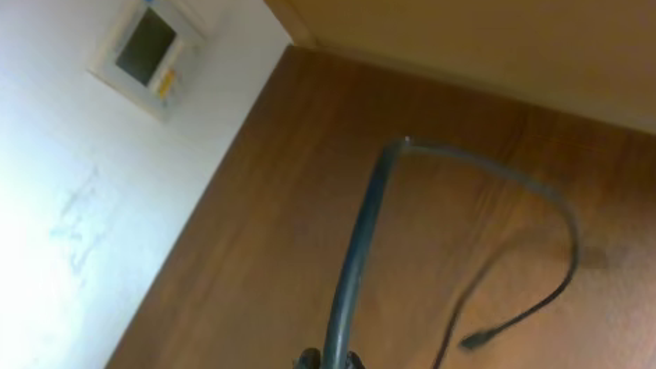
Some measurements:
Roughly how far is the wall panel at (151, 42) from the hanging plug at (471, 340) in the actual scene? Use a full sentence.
The hanging plug at (471, 340) lies at a distance from the wall panel at (151, 42) of about 51.9 cm.

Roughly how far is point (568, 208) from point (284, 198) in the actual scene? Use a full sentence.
Point (284, 198) lies at a distance from point (568, 208) of about 37.5 cm.

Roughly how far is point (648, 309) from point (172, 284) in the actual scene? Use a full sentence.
Point (172, 284) lies at a distance from point (648, 309) of about 61.8 cm.

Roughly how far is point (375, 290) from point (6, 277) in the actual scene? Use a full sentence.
Point (6, 277) lies at a distance from point (375, 290) of about 43.8 cm.

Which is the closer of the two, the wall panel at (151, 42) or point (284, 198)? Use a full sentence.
Of the wall panel at (151, 42) and point (284, 198), the lower depth value goes to the wall panel at (151, 42).

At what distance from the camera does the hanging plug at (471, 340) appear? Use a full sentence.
The distance from the camera to the hanging plug at (471, 340) is 50.0 cm.

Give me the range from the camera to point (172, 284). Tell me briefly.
Point (172, 284) has a depth from the camera of 69.1 cm.

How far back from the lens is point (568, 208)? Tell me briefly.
Measured from the camera, point (568, 208) is 51.2 cm away.

